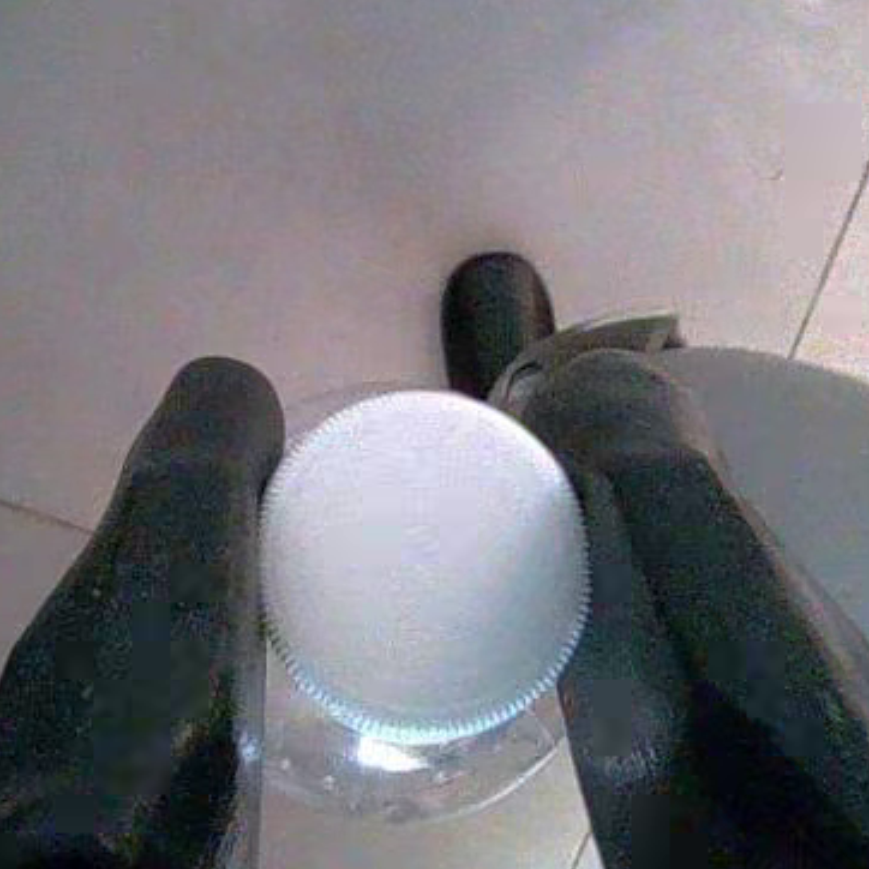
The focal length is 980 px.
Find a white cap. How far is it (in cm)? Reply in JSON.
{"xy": [423, 529], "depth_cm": 8.0}
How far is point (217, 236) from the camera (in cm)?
62.4
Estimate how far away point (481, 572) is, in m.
0.079
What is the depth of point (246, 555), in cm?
7.3
